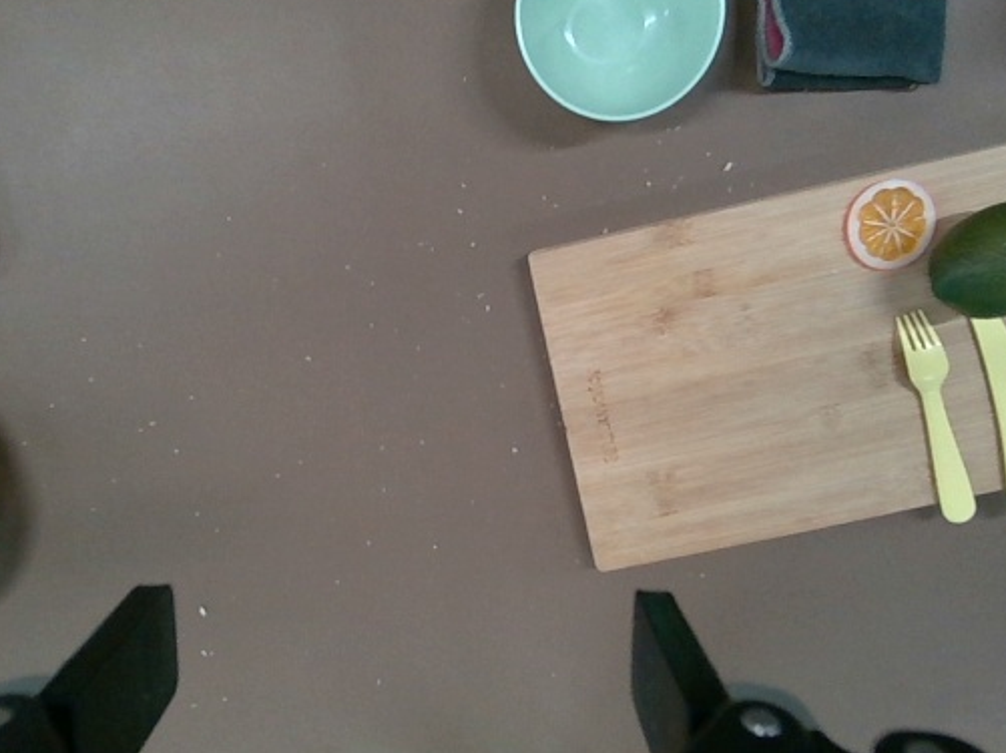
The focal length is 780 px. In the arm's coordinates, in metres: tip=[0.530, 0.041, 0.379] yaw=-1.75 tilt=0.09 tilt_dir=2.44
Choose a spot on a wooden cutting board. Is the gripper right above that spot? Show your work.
Wooden cutting board: at (741, 408)
Spot straight below the gripper: (465, 308)
Error right in the image: about 0.189 m
Error up in the image: about -0.068 m
Image right, in the arm's axes = (cos(yaw), sin(yaw)) = (cos(-1.75), sin(-1.75)) = (-0.178, -0.984)
Image up, in the arm's axes = (-sin(yaw), cos(yaw)) = (0.984, -0.178)
Move = error right * image right + error up * image up = 0.189 * (-0.178, -0.984) + (-0.068) * (0.984, -0.178) = (-0.101, -0.174) m
Goal = tip + move = (0.530, 0.041) + (-0.101, -0.174) = (0.429, -0.133) m
Distance to move = sqrt((-0.101)^2 + (-0.174)^2) = 0.201 m
Lined up (within 0.02 m)? 0.201 >= 0.02, so no
